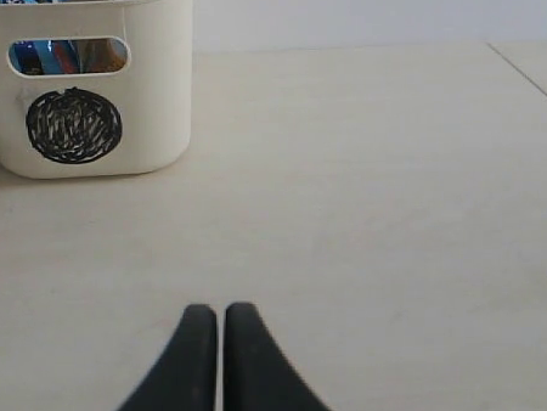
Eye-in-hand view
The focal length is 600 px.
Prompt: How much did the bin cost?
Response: I can't tell the bin's price from this photo.

Prompt: Is the circle bin located at x=159, y=65 nearer to the camera than the surface at x=266, y=93, or the other way round?
Response: The circle bin located at x=159, y=65.

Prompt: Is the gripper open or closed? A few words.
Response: Closed, or very nearly

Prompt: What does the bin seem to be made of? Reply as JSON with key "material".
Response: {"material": "plastic"}

